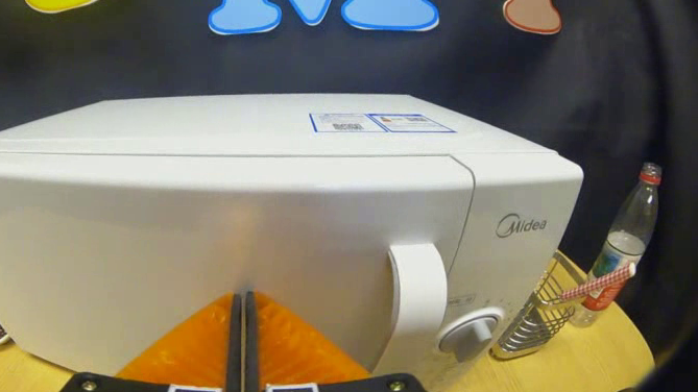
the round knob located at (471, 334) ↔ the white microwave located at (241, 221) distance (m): 0.14
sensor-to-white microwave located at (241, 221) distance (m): 0.11
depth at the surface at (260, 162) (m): 0.12
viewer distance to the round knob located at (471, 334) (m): 0.16
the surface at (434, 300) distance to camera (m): 0.12
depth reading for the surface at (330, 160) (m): 0.12
